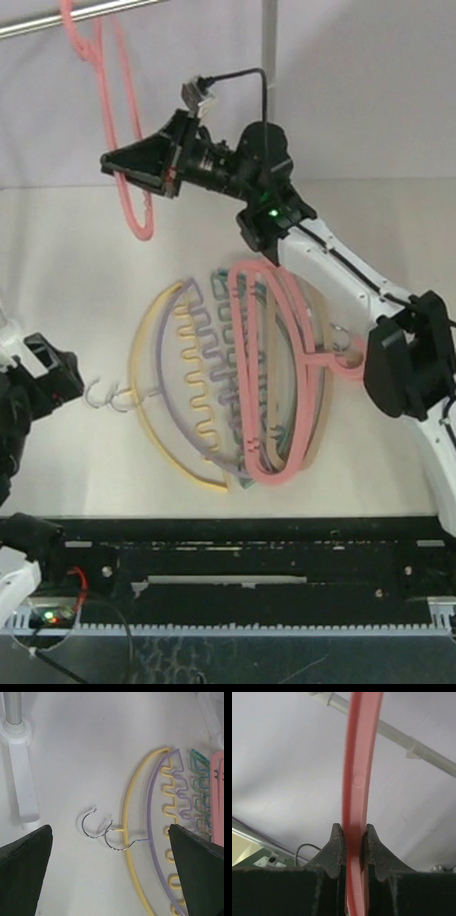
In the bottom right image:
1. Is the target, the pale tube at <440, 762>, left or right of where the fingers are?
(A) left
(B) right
(B)
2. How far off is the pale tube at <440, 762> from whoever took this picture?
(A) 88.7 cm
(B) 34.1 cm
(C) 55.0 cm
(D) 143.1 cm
(B)
